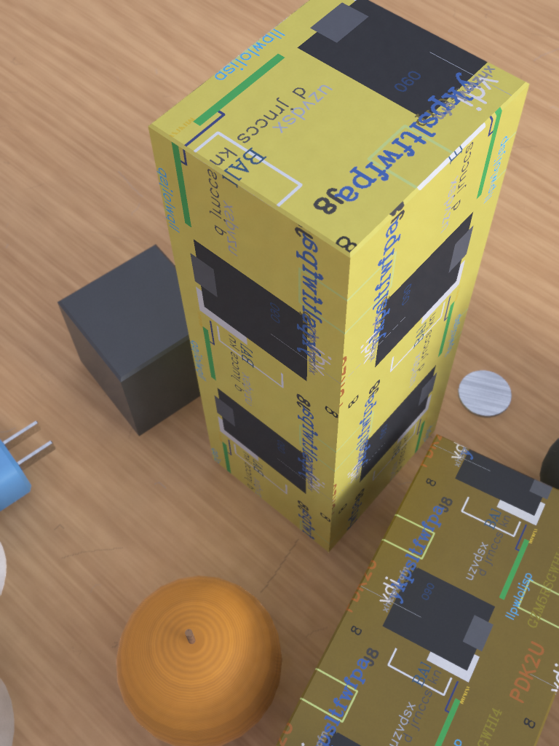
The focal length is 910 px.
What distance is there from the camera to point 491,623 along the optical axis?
1.006ft

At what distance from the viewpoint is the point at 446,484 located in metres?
0.333

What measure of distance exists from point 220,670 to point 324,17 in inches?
8.34

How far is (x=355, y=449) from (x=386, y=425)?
0.069 ft

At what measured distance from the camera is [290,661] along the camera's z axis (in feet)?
1.194

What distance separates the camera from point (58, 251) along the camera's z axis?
1.555ft

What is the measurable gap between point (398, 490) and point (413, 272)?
0.166 meters

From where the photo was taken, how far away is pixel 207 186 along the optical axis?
237mm

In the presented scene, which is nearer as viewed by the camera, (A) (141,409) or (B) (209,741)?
(B) (209,741)

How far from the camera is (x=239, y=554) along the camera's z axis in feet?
1.271

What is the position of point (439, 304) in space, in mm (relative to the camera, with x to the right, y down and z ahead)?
(53, -22, 298)

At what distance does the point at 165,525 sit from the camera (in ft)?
1.296

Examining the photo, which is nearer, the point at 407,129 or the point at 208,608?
the point at 407,129

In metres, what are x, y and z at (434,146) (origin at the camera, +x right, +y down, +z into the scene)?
(0.039, -0.057, 0.230)

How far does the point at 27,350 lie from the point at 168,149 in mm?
231

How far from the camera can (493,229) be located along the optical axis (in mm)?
476

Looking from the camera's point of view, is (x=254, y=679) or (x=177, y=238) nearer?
(x=177, y=238)

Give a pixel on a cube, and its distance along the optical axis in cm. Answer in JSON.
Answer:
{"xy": [135, 338], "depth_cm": 38.3}
